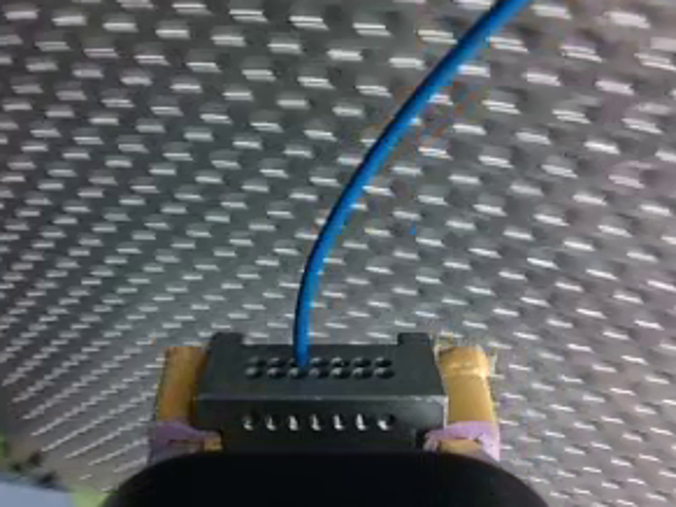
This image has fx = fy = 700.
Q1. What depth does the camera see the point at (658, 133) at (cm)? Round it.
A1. 21 centimetres

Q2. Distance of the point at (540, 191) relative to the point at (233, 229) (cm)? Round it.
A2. 13 centimetres

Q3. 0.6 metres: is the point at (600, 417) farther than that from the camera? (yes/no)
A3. No

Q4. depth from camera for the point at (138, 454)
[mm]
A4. 467 millimetres

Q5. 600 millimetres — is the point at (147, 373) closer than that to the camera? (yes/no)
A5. Yes

